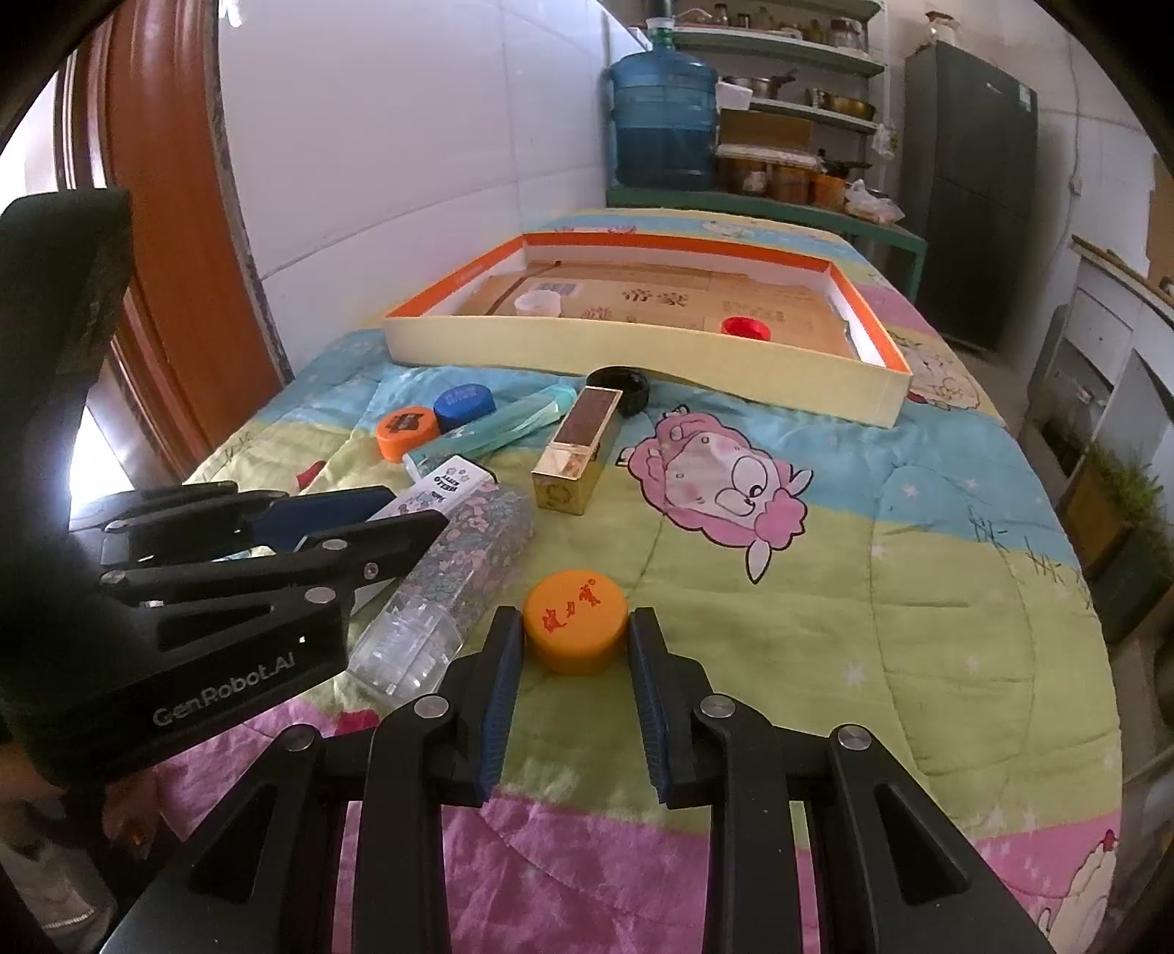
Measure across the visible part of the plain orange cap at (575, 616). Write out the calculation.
True size ≈ 3.0 cm
Endpoints: (575, 569), (575, 675)
Apparent size = 675 − 569 = 106 px
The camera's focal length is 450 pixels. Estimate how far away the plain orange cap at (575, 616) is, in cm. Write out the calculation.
Depth = focal length × true size ÷ apparent size = 450 × 3.0 ÷ 106 = 12.7 cm
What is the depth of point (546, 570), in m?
0.148
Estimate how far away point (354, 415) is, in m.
0.225
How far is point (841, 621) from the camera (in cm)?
12.4
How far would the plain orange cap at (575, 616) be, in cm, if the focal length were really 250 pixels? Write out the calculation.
Depth = focal length × true size ÷ apparent size = 250 × 3.0 ÷ 106 = 7.1 cm
